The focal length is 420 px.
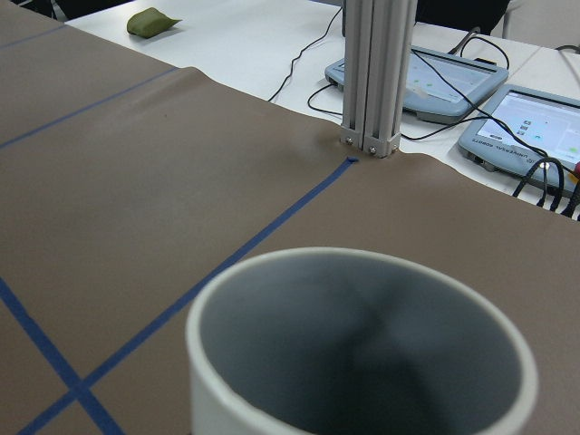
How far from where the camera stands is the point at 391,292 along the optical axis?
147 millimetres

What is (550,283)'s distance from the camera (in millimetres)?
354

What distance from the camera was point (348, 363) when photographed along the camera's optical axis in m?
0.152

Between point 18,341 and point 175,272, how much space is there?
0.134m

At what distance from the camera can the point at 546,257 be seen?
0.374 meters

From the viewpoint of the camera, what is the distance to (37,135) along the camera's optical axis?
1.912 ft

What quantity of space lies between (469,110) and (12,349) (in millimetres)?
709

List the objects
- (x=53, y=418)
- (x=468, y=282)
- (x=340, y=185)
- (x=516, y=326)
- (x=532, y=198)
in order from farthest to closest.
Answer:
(x=532, y=198) → (x=340, y=185) → (x=468, y=282) → (x=516, y=326) → (x=53, y=418)

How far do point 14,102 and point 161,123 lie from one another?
275 millimetres

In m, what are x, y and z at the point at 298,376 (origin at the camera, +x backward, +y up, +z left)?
(-0.156, -0.060, -0.003)

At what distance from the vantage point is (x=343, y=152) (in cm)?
50.4

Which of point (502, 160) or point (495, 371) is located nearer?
point (495, 371)

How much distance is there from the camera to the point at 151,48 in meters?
1.084

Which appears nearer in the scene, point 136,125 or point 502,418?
point 502,418

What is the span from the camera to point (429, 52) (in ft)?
2.914

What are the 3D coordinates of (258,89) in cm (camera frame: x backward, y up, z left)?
(-87.8, 26.6, 6.8)

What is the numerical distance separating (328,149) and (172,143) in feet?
0.667

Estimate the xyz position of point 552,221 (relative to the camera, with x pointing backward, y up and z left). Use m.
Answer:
(-0.406, -0.005, -0.253)

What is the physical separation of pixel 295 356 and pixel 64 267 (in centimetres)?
32.6

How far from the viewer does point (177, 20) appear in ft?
3.856

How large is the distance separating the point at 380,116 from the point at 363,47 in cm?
7.6

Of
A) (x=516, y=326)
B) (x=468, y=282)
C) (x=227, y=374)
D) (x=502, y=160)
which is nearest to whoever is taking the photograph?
(x=227, y=374)

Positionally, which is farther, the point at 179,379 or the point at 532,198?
the point at 532,198
